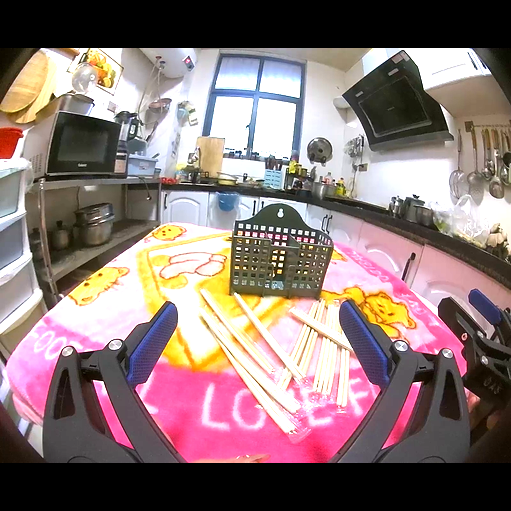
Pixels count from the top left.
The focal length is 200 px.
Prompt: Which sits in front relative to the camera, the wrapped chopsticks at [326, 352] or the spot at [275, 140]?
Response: the wrapped chopsticks at [326, 352]

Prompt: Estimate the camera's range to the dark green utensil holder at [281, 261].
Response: 35.9 centimetres

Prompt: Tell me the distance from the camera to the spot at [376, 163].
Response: 138.2 centimetres

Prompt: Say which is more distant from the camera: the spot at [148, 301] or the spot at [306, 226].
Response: the spot at [306, 226]

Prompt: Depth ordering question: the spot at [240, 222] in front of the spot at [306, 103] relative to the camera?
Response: yes

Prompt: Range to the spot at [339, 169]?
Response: 198.8 centimetres

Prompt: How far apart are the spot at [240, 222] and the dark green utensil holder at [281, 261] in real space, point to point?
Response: 10.8 centimetres

